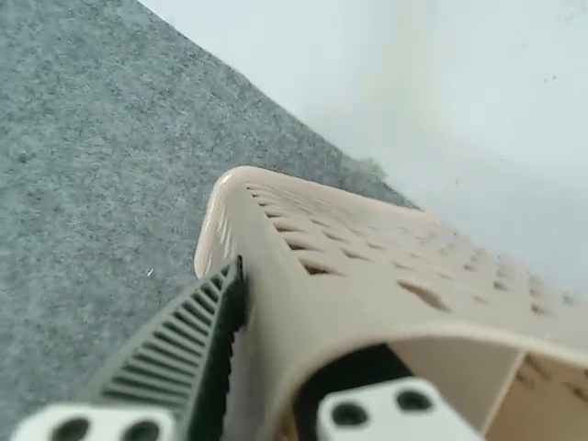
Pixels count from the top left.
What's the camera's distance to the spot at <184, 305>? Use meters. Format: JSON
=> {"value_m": 0.106}
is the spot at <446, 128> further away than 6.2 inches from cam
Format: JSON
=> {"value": true}
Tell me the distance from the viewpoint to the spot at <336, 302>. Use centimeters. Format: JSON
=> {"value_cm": 9.1}
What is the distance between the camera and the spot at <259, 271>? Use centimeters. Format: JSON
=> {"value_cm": 12.4}
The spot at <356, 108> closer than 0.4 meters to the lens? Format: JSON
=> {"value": true}
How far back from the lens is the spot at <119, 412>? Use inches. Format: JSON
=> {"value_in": 2.7}
